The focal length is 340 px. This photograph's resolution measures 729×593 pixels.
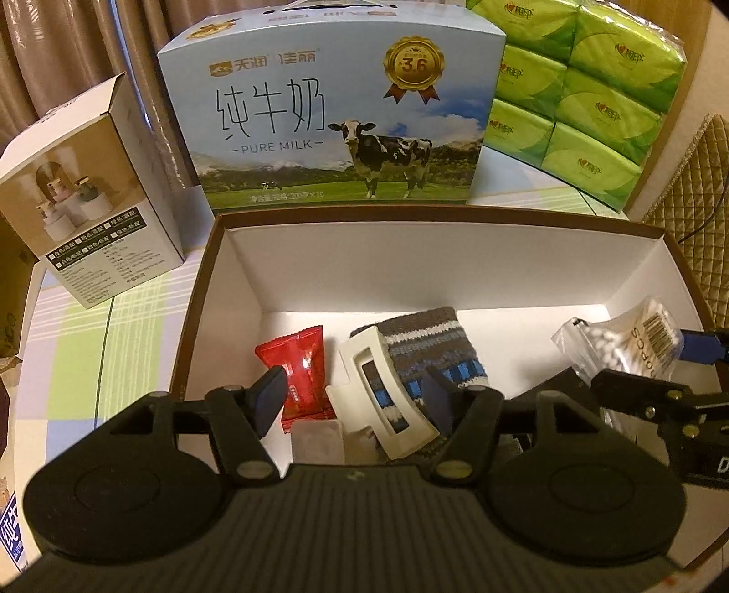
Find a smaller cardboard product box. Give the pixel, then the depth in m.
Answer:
[85,214], 0.213 m

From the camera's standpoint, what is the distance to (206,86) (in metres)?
0.216

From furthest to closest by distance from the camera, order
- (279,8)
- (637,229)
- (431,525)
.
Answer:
1. (279,8)
2. (637,229)
3. (431,525)

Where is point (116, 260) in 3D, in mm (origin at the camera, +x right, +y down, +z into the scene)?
(-228, -29, 265)

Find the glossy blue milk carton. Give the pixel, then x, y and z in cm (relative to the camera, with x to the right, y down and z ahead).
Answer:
(338, 113), at (-1.4, -14.3, 25.0)

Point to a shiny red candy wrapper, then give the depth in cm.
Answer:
(295,365), 22.3 cm

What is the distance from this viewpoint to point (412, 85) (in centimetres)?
22.8

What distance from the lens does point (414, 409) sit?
19.2 centimetres

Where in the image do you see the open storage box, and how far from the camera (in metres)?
(437, 278), 0.242 metres

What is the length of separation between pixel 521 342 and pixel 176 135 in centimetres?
117.2

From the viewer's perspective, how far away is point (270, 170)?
29.3cm

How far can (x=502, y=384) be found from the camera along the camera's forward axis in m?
0.245

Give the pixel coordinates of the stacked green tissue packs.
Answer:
(588, 86)

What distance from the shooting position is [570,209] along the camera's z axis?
35.9 centimetres

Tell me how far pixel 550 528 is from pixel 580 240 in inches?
8.71

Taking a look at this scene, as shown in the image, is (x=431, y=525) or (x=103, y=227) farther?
(x=103, y=227)

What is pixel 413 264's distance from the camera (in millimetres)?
228

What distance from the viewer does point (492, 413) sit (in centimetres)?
8.3

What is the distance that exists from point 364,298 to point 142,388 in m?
0.208

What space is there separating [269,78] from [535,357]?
311mm

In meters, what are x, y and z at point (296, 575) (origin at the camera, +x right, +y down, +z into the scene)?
(-0.008, 0.041, 0.035)

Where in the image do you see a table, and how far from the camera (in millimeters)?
(85, 355), 257 millimeters
